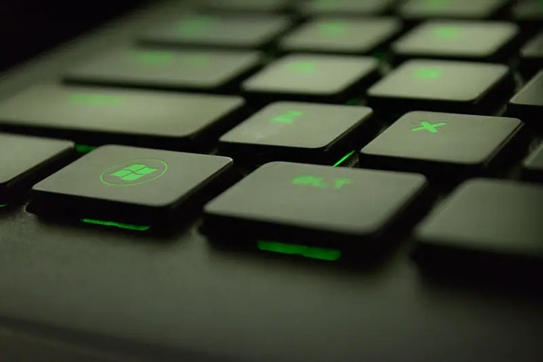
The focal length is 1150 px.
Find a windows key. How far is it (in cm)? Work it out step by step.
Location: (130, 186)
Edges: (30, 194), (228, 174)
Size in the image = √((228 - 30)² + (194 - 174)²) = 199 px
Real size ≈ 1.8 cm
Depth = focal length · real size / size in the image = 1150 · 1.8 / 199 = 10.4 cm
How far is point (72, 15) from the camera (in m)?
0.174
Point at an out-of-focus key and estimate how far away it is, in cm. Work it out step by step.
Location: (165, 68)
Edges: (66, 73), (255, 66)
Size in the image = √((255 - 66)² + (73 - 66)²) = 189 px
Real size ≈ 2.3 cm
Depth = focal length · real size / size in the image = 1150 · 2.3 / 189 = 14.0 cm
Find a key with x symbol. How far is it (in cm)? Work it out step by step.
Location: (445, 144)
Edges: (361, 151), (522, 140)
Size in the image = √((522 - 361)² + (151 - 140)²) = 161 px
Real size ≈ 1.5 cm
Depth = focal length · real size / size in the image = 1150 · 1.5 / 161 = 10.7 cm
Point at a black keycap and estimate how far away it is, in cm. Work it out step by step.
Location: (313, 205)
Edges: (205, 213), (423, 189)
Size in the image = √((423 - 205)² + (213 - 189)²) = 219 px
Real size ≈ 1.9 cm
Depth = focal length · real size / size in the image = 1150 · 1.9 / 219 = 10.0 cm
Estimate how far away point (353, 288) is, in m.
0.091
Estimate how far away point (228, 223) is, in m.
0.098
